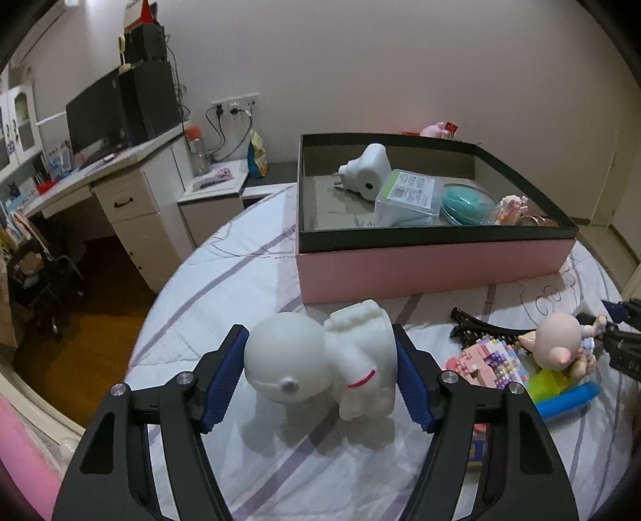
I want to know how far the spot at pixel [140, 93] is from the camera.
Roughly 62.7 cm
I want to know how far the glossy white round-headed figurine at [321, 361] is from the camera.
Roughly 9.3 cm
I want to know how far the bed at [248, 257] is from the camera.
Roughly 21.1 cm
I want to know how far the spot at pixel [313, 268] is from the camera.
Roughly 15.0 cm
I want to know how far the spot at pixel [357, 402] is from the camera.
Roughly 9.0 cm
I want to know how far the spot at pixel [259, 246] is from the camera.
Roughly 22.2 cm
